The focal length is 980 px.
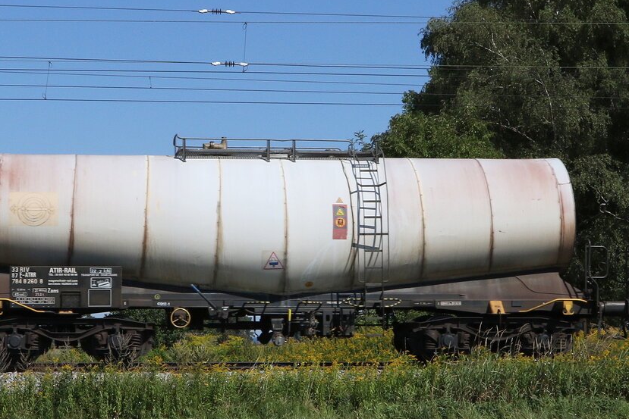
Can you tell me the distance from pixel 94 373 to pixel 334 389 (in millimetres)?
3291

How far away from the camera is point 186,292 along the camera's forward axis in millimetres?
18152

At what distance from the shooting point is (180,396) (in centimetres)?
1288

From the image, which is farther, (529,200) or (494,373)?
(529,200)

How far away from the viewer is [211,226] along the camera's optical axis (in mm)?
17657

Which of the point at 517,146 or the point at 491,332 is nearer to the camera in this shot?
the point at 491,332

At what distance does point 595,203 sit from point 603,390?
87.8 ft

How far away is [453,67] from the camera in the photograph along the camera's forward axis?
41.3 meters

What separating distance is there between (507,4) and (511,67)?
592cm

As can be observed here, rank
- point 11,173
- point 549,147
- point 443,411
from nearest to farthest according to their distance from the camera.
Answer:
point 443,411 → point 11,173 → point 549,147

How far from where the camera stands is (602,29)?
41.5m

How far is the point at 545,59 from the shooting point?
4017 cm

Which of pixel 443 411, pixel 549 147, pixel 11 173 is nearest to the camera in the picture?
pixel 443 411

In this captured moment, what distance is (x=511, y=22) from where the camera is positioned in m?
41.6

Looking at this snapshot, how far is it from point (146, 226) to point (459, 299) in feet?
20.1

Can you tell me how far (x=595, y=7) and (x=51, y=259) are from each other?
96.2 ft

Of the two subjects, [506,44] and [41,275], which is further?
[506,44]

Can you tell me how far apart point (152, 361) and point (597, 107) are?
95.0ft

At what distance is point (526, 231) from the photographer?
62.1ft

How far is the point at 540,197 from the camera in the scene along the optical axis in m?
19.1

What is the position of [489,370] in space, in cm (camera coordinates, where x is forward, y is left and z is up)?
(1402, -247, -230)

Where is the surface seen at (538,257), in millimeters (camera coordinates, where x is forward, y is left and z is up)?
(19253, -4323, -930)

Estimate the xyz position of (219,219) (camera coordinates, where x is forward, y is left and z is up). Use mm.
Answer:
(17685, 1714, -178)
